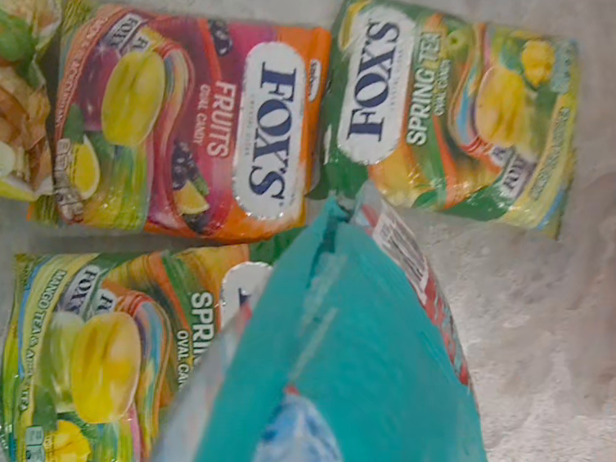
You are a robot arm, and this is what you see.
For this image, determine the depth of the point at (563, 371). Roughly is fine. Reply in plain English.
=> From where the picture was taken, the point at (563, 371) is about 30 centimeters away.
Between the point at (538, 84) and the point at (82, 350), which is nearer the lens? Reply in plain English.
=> Between the point at (82, 350) and the point at (538, 84), the lens is nearest to the point at (82, 350).
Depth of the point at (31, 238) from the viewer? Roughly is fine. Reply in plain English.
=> Judging by eye, the point at (31, 238) is 33 centimeters from the camera.
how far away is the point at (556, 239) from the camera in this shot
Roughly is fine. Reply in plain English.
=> From where the picture was taken, the point at (556, 239) is about 30 centimeters away.
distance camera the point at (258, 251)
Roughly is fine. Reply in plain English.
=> The point at (258, 251) sits 29 centimeters from the camera.
